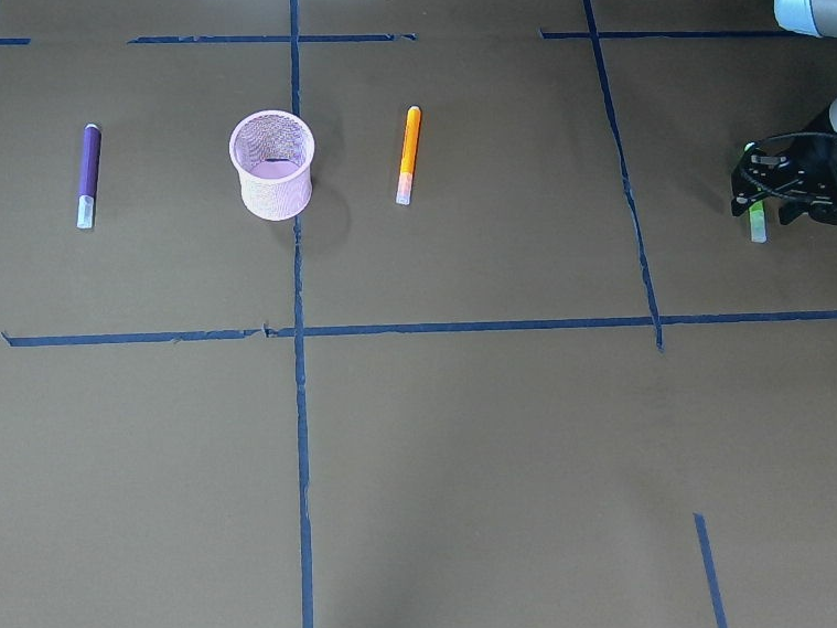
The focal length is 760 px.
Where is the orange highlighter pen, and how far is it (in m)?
(412, 120), 0.945 m
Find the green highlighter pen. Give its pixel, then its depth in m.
(758, 215), 0.916 m
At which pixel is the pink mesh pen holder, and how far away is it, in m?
(271, 150), 0.911 m
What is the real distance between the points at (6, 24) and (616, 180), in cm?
79.8
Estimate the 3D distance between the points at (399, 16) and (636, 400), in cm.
56.8
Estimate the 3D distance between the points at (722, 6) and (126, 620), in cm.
105.4
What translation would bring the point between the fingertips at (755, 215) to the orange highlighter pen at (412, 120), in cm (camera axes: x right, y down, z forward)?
-40.7, -11.9, 3.5
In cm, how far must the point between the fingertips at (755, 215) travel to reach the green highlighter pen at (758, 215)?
0.8
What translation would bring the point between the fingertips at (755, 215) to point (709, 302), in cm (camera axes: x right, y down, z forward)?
-7.3, 10.1, -3.6
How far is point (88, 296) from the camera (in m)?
0.843
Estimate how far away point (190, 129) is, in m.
0.934
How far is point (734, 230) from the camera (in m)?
0.913
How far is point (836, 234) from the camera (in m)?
0.917
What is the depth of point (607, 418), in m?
0.813
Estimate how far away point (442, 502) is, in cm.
77.2
